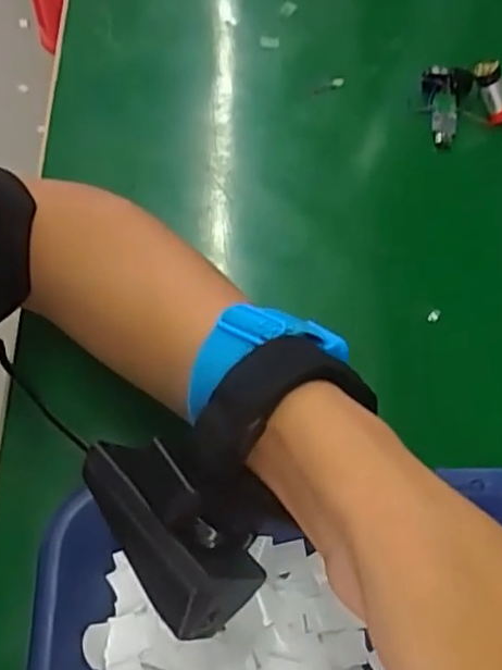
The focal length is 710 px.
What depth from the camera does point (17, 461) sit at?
351 millimetres

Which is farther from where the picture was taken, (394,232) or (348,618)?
(394,232)

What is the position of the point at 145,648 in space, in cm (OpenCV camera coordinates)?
(-4.8, 14.1, 31.0)

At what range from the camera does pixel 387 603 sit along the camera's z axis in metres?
0.16

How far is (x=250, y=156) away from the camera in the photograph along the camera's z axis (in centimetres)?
45.9

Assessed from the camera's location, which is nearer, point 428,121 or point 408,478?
point 408,478

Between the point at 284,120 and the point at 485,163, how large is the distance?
0.13 m

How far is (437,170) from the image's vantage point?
45.8 cm

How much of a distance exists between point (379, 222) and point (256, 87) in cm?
12.7

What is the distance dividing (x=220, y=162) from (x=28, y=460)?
0.22 meters

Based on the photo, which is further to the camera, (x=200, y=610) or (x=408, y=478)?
(x=200, y=610)

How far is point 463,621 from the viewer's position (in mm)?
157

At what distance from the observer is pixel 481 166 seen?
0.46m

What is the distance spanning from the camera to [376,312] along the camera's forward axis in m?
0.42

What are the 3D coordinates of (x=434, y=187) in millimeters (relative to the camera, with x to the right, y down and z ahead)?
(117, -93, 454)

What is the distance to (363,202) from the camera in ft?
1.46

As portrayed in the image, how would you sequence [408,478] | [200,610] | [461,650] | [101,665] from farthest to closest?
[101,665] → [200,610] → [408,478] → [461,650]

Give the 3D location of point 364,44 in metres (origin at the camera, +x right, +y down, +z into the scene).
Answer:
(0.080, -0.200, 0.512)

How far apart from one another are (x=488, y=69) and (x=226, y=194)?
18.3 cm

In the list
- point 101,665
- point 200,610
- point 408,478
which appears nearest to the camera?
point 408,478

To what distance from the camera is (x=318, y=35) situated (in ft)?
1.68

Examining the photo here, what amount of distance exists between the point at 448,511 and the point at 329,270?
26.9 cm

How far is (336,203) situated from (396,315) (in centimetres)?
8.1
